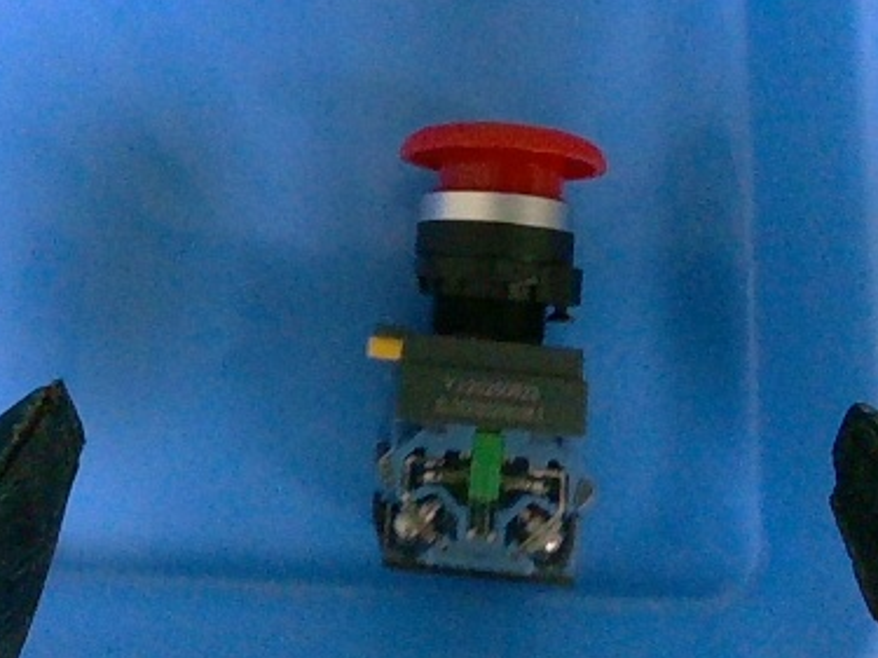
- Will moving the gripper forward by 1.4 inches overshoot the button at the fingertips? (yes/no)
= no
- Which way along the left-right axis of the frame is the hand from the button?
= left
